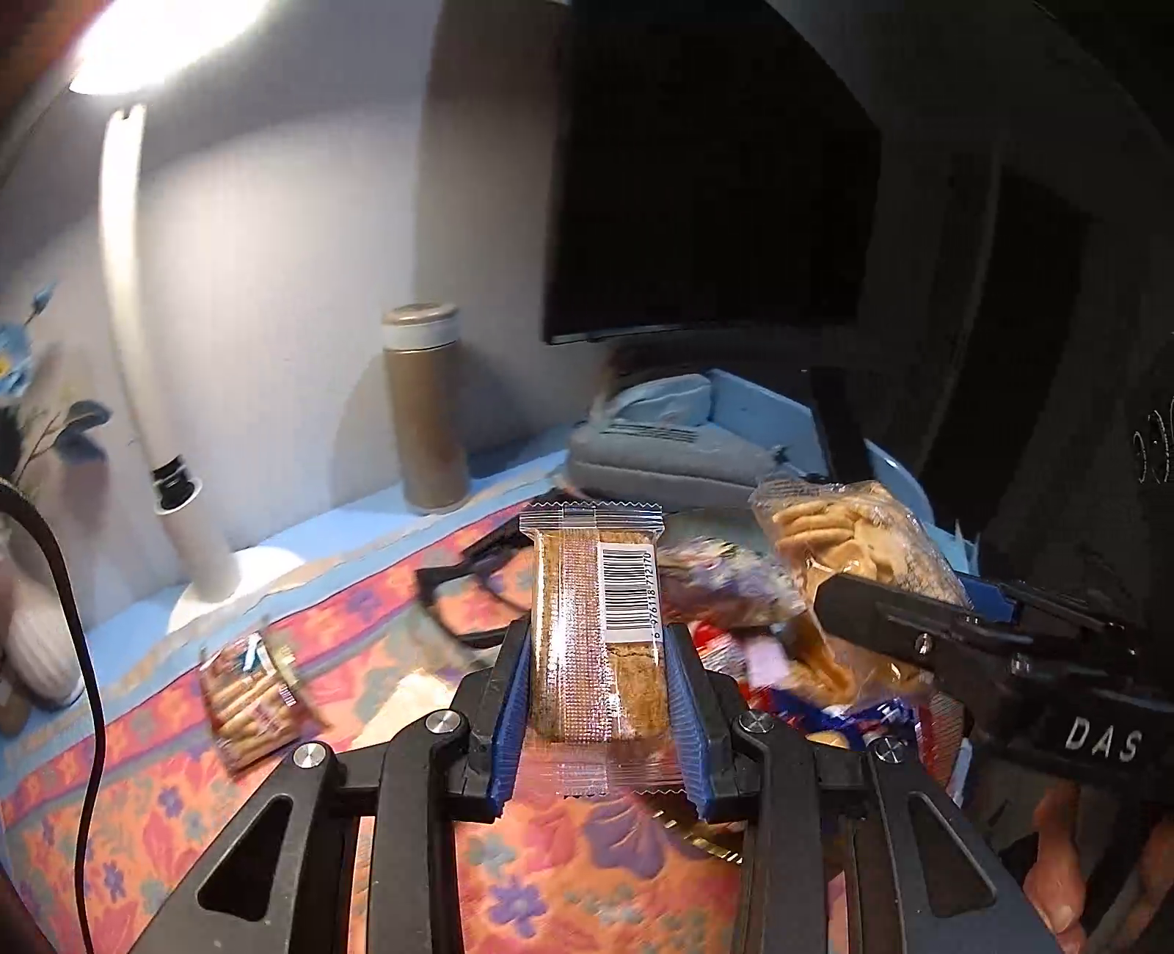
Query: How much is the distance from the brown snack bar @ (587, 631) to the brown thermos @ (426, 411)? (in millimetres) No need to be exact.
Result: Approximately 322 mm.
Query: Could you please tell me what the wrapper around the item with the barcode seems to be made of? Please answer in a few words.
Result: Clear plastic
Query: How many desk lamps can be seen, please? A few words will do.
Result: One desk lamp
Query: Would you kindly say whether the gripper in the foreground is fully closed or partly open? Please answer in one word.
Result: Open
Query: Width of the brown snack bar @ (587, 631) please. (in millimetres) No need to be exact.
Result: Probably around 34 mm.
